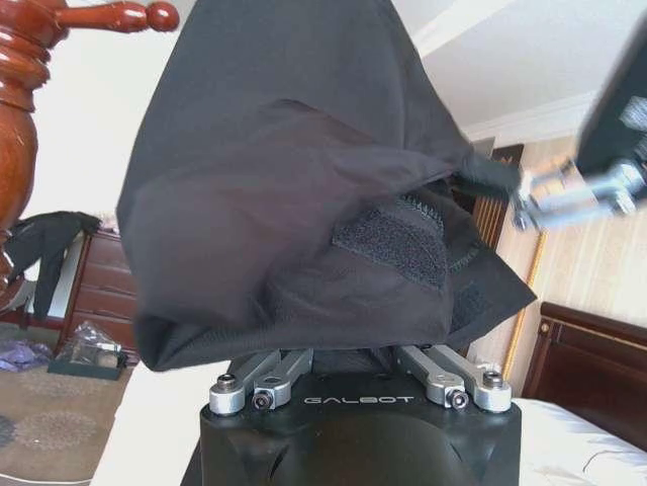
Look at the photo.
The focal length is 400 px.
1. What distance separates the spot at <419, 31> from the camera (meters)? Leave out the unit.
2.501
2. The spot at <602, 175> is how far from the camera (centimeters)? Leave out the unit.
18.1
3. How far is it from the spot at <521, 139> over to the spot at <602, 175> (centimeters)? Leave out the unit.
315.7
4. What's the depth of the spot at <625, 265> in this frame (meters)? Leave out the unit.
2.029
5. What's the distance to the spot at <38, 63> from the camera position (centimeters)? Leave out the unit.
40.8
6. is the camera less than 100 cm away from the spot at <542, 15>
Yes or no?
no
